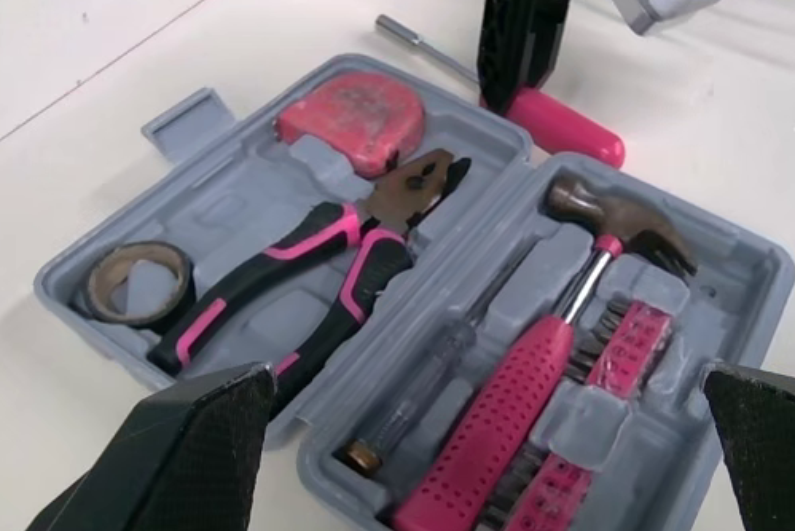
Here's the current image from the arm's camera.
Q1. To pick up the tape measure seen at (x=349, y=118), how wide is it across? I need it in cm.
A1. Roughly 6.1 cm

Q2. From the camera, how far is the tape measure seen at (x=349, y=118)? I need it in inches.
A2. Roughly 11.6 in

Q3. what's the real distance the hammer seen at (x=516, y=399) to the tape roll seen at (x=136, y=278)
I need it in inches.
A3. Roughly 6.2 in

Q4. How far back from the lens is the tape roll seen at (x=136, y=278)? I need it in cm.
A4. Roughly 24.7 cm

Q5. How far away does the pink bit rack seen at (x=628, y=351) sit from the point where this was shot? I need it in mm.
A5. Roughly 235 mm

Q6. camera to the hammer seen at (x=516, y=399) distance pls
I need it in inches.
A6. Roughly 8.7 in

